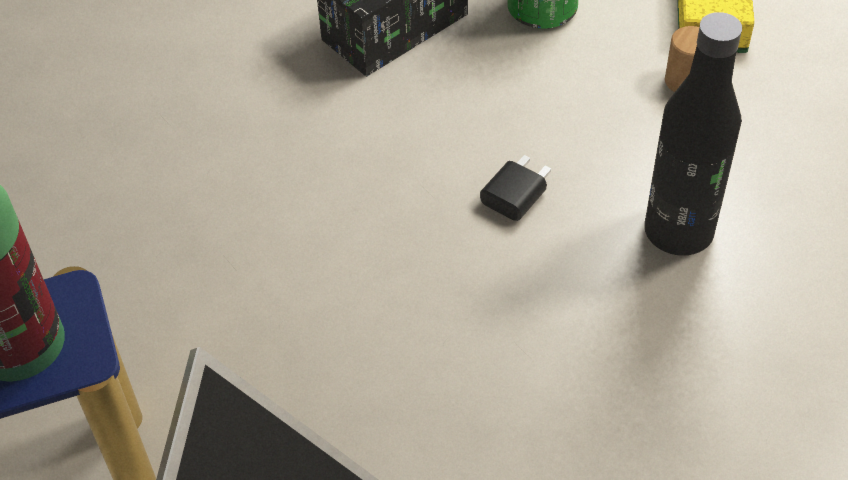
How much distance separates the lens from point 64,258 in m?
1.122

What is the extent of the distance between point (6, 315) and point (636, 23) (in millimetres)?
726

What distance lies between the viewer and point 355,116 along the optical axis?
47.94 inches

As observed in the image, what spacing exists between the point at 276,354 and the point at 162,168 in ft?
0.764

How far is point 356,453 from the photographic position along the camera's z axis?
99.9 cm

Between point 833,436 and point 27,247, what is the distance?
23.83 inches

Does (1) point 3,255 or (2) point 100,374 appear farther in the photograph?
(2) point 100,374

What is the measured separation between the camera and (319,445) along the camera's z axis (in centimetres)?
91.5

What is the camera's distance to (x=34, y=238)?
1.136 m

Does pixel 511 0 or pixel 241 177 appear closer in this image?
pixel 241 177

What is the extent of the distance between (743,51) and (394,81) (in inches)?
13.15

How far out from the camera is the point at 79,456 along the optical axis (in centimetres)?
100.3

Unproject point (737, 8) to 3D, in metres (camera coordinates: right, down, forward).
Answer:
(0.295, -0.218, 1.239)

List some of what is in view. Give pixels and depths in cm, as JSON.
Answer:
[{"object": "charger", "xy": [514, 189], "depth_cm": 113.2}]

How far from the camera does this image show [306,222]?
1.140 metres

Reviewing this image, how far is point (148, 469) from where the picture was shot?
931mm

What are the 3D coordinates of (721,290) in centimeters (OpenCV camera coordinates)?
(24.5, 4.2, 108.5)
